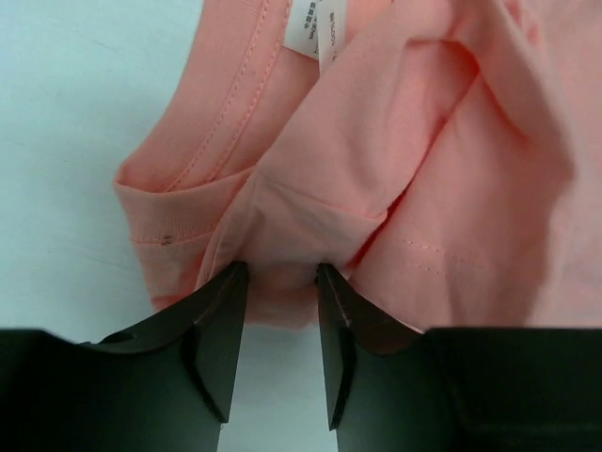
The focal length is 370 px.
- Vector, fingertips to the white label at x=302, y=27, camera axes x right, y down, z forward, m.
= [0.008, -0.085, -0.025]
